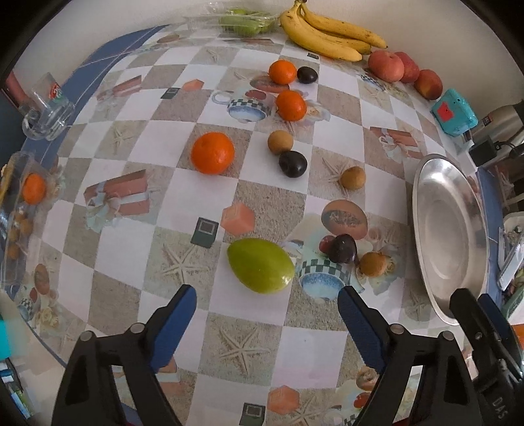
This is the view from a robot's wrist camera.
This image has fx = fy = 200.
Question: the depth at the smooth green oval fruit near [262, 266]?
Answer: Maybe 5.6 in.

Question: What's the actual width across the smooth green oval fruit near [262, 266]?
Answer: roughly 1.9 in

